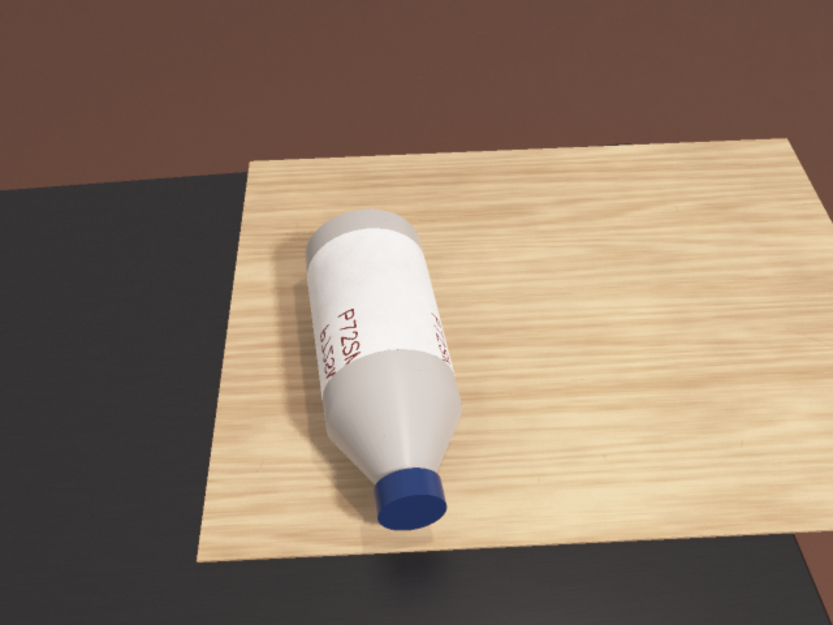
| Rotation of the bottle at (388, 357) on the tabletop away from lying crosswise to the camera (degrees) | 80° |
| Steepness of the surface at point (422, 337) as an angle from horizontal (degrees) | 34° |
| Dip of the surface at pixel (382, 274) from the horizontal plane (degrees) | 9° |
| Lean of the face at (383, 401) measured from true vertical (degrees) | 58° |
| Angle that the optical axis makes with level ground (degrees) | 49° |
